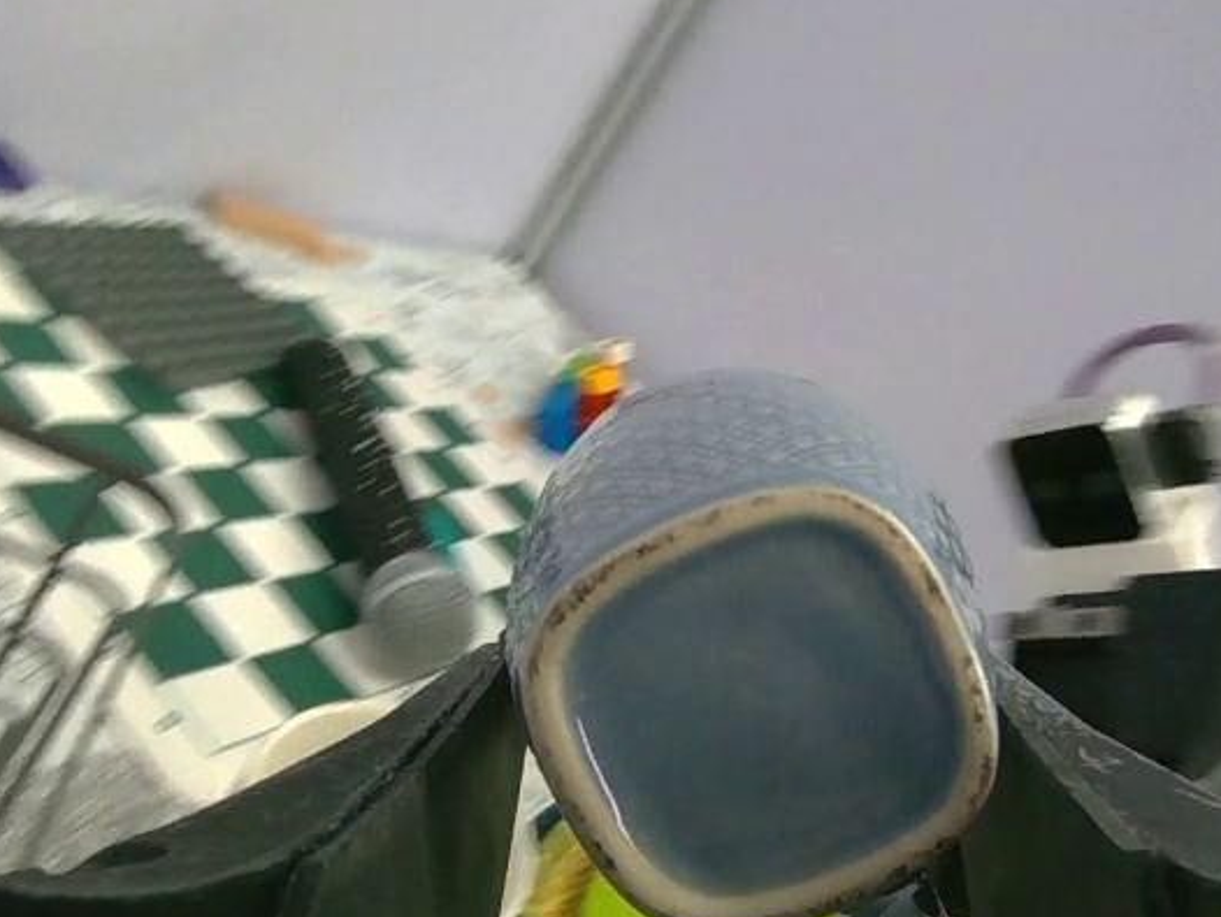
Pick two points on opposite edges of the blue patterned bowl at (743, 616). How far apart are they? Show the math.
Real size ≈ 6.2 cm
Edges: (674, 383), (823, 915)
Apparent size = √((823 − 674)² + (915 − 383)²) = 552 px
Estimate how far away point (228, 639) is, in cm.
41.3
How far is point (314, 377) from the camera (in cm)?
54.6
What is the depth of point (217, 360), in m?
0.534
